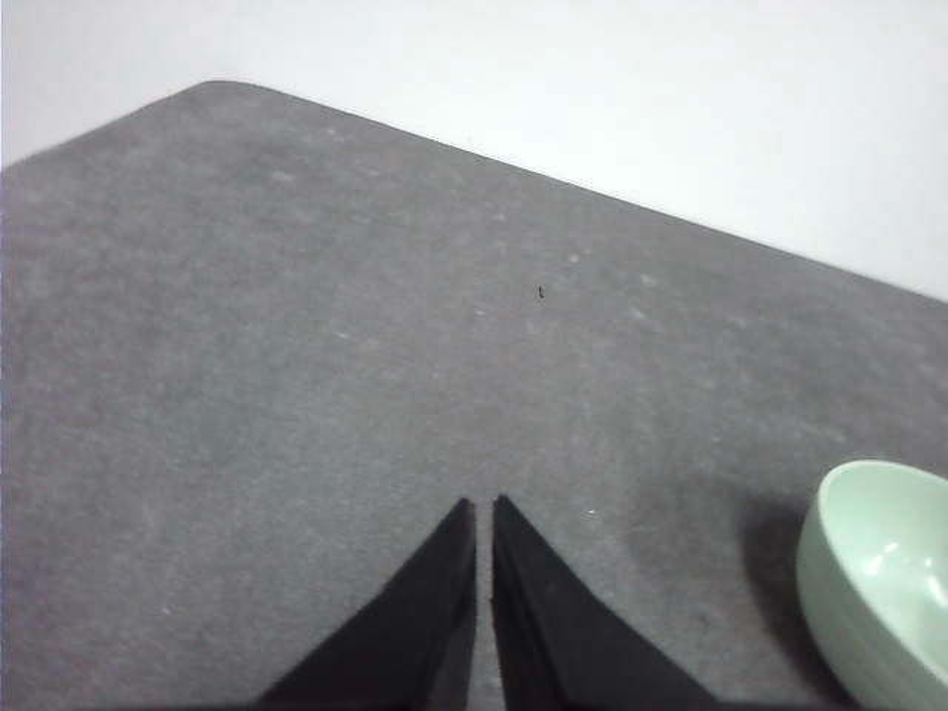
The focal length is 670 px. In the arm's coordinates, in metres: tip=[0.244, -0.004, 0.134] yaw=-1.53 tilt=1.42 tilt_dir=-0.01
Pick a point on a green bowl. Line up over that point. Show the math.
Green bowl: pixel (882, 585)
Spot straight below the gripper: below the picture
Error right in the picture ≈ 0.215 m
Error up in the picture ≈ 0.121 m
Picture right, in the arm's axes = (cos(yaw), sin(yaw)) = (cos(-1.53), sin(-1.53)) = (0.041, -0.999)
Picture up, in the arm's axes = (-sin(yaw), cos(yaw)) = (0.999, 0.041)
Move = error right × picture right + error up × picture up = 0.215 × (0.041, -0.999) + 0.121 × (0.999, 0.041) = (0.130, -0.210) m
Target = tip + move = (0.244, -0.004) + (0.130, -0.210) = (0.374, -0.214) m
Length of the move = √(0.130² + (-0.210)²) = 0.247 m
Lined up already (within 0.02 m)? 0.247 ≥ 0.02, so no
